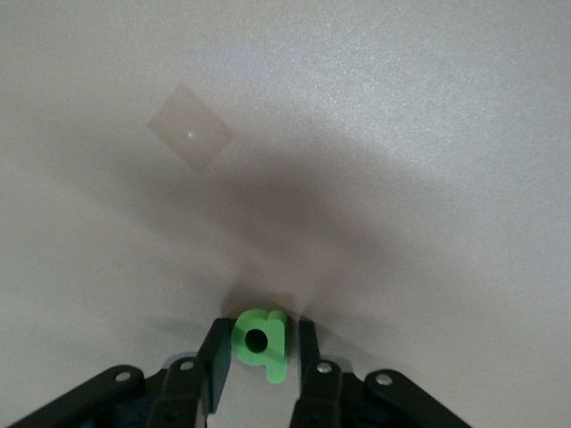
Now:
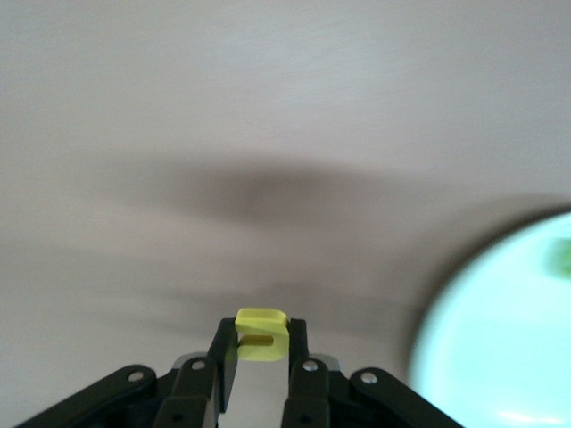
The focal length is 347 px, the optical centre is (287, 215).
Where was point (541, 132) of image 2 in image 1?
out of view
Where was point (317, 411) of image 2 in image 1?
on the gripper
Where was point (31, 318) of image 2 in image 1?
hidden
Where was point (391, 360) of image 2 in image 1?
out of view
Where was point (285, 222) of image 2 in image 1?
[540, 402]
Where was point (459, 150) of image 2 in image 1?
out of view
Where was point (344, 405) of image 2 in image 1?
on the gripper
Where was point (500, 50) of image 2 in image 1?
out of view
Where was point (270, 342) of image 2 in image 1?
moved
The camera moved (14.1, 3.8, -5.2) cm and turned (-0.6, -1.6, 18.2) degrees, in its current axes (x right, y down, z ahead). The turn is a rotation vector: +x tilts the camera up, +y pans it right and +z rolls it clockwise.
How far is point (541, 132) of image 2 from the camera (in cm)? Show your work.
Match in image 1: out of view, so can't triangulate
Estimated depth ≈ 18.7 cm
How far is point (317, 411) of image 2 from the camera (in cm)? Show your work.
Match in image 1: it moves with the camera, so can't triangulate
Estimated depth ≈ 8.8 cm
